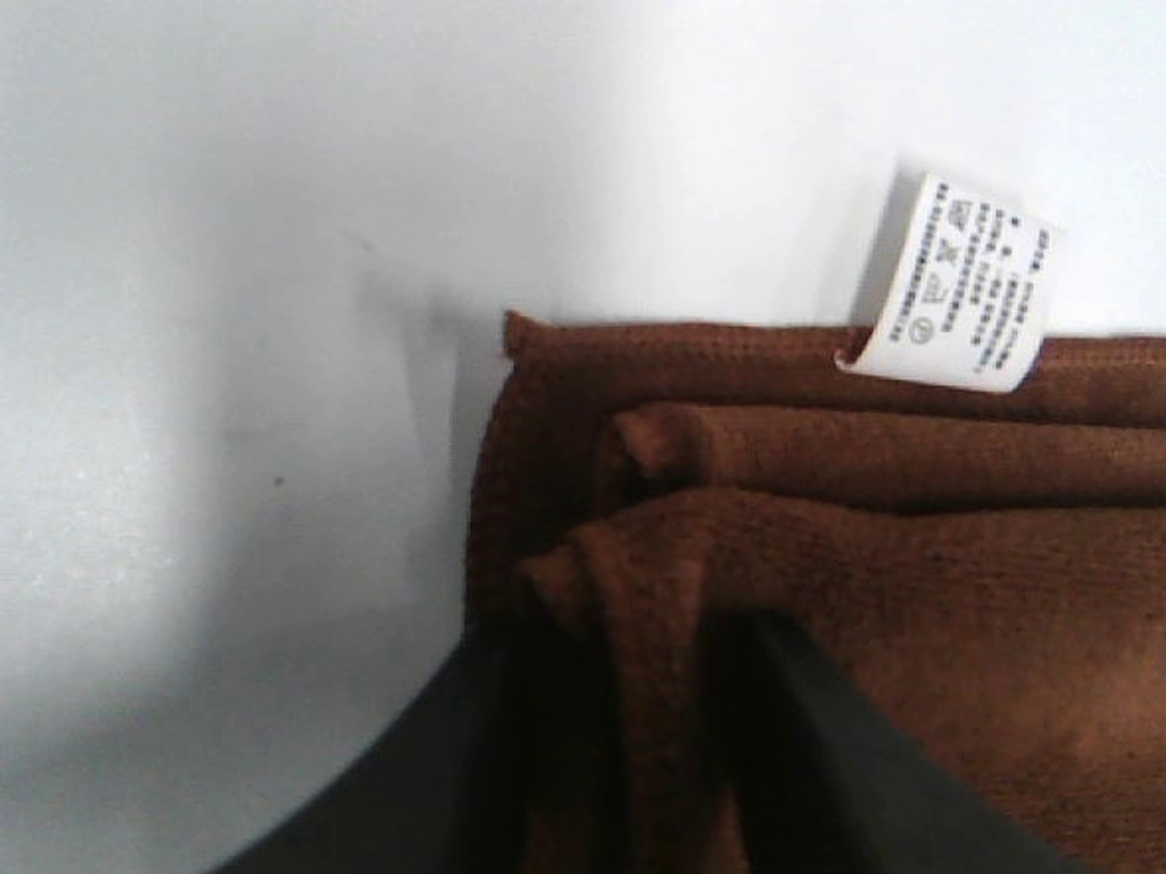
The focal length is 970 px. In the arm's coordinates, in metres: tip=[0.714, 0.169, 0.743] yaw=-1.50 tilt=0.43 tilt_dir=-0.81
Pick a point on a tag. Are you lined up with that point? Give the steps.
Tag: pixel (959, 281)
Spot straight below the gripper: (628, 687)
Offset right in the image ~ 0.049 m
Offset up in the image ~ 0.052 m
Image right, in the arm's axes = (cos(yaw), sin(yaw)) = (cos(-1.50), sin(-1.50)) = (0.071, -0.997)
Image up, in the arm's axes = (-sin(yaw), cos(yaw)) = (0.997, 0.071)
Move = offset right * image right + offset up * image up = 0.049 * (0.071, -0.997) + 0.052 * (0.997, 0.071) = (0.055, -0.045) m
New position = tip + move = (0.714, 0.169) + (0.055, -0.045) = (0.769, 0.124) m
Distance to move = sqrt(0.055**2 + (-0.045)**2) = 0.071 m
Lined up (within 0.02 m)? 0.071 >= 0.02, so no
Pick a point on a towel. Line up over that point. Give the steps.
Towel: pixel (987, 594)
Spot straight below the gripper: (628, 687)
Offset right in the image ~ 0.045 m
Offset up in the image ~ 0.011 m
Image right, in the arm's axes = (cos(yaw), sin(yaw)) = (cos(-1.50), sin(-1.50)) = (0.071, -0.997)
Image up, in the arm's axes = (-sin(yaw), cos(yaw)) = (0.997, 0.071)
Move = offset right * image right + offset up * image up = 0.045 * (0.071, -0.997) + 0.011 * (0.997, 0.071) = (0.014, -0.044) m
New position = tip + move = (0.714, 0.169) + (0.014, -0.044) = (0.728, 0.125) m
Distance to move = sqrt(0.014**2 + (-0.044)**2) = 0.046 m
Lined up before the move (within 0.02 m)? 0.046 >= 0.02, so no
